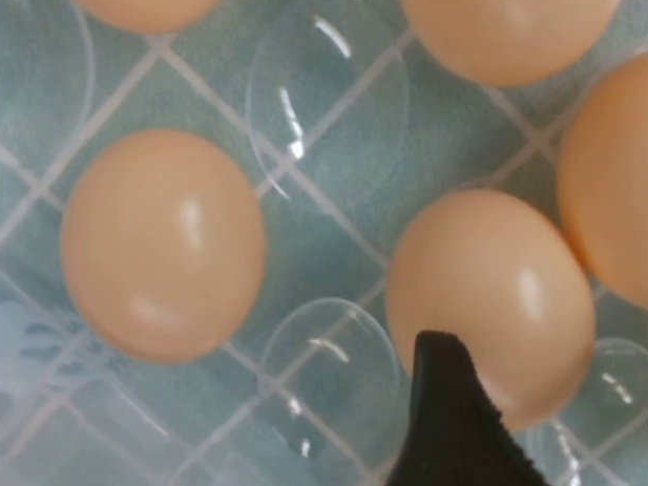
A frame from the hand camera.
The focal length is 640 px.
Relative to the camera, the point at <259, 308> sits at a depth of 17.9 cm.
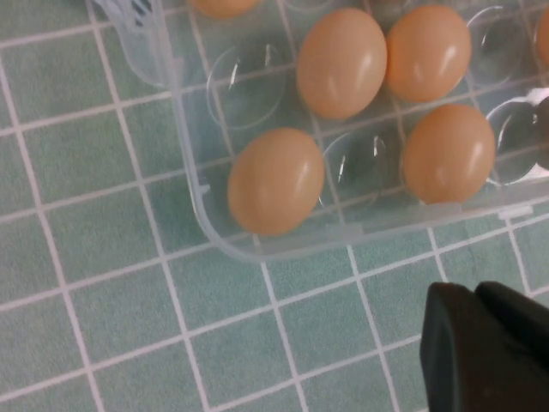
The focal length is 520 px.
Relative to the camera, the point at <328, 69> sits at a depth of 24.7 cm.
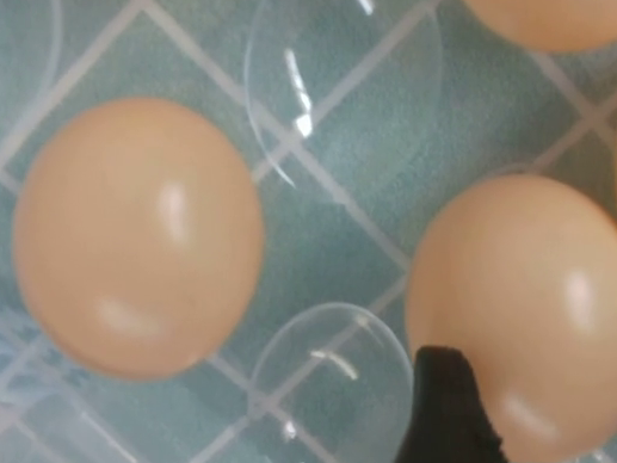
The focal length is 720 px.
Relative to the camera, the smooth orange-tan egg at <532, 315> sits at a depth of 11.9 cm.
